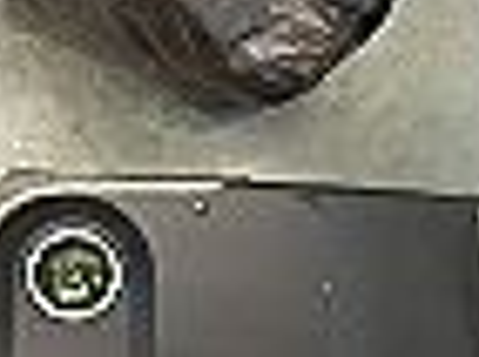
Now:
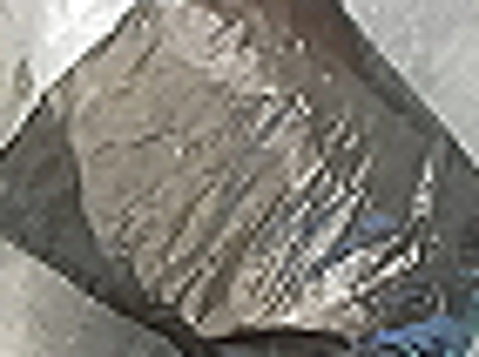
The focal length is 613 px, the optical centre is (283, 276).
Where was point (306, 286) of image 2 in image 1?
out of view
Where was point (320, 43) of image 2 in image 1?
out of view
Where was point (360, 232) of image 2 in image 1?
out of view
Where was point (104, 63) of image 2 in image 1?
out of view
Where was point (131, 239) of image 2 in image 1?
out of view
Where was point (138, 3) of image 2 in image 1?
out of view
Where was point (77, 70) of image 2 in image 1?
out of view
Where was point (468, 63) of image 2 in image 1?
out of view
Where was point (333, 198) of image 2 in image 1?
out of view
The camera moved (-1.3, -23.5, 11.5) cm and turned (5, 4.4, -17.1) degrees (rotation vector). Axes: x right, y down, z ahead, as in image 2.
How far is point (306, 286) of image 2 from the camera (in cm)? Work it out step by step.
Match in image 1: out of view, so can't triangulate
Depth by eye ≈ 36.6 cm
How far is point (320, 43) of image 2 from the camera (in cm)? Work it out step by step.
Match in image 1: out of view, so can't triangulate
Depth by eye ≈ 35.2 cm
